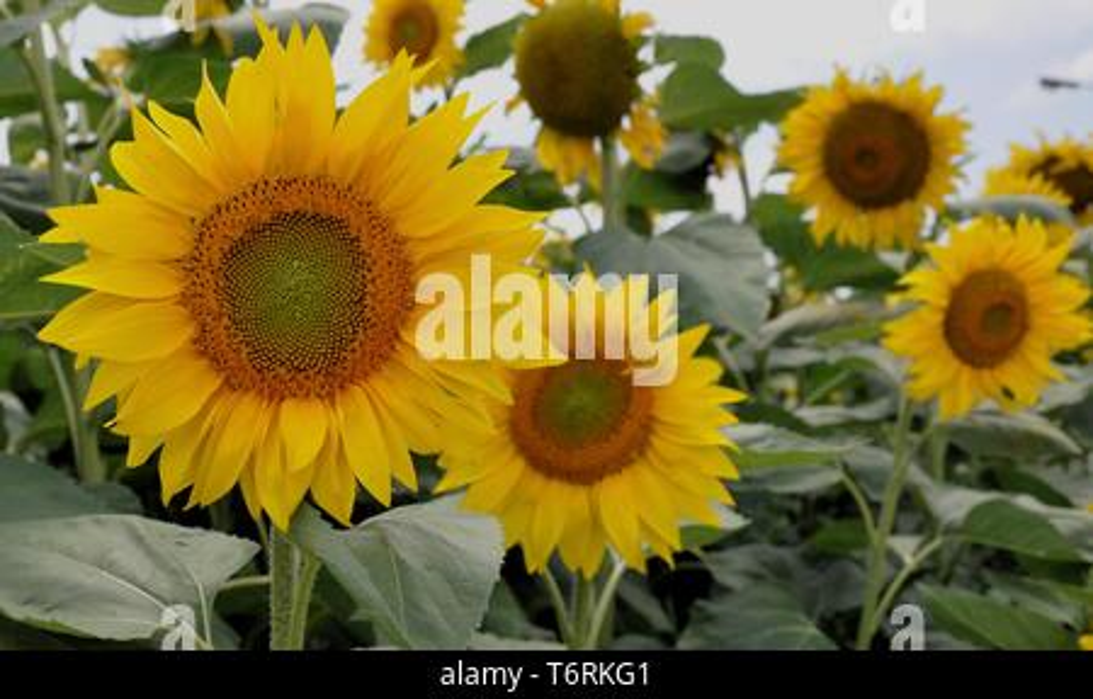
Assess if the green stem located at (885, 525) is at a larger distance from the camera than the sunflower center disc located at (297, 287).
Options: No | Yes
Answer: Yes
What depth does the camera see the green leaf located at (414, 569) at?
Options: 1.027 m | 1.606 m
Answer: 1.027 m
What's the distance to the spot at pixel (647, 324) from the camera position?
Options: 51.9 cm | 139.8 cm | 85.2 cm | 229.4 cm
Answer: 139.8 cm
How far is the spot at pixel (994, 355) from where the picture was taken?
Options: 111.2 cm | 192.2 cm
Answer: 192.2 cm
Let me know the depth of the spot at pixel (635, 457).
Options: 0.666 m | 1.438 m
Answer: 1.438 m
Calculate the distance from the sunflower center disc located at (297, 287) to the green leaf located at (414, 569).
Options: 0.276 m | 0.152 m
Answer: 0.152 m
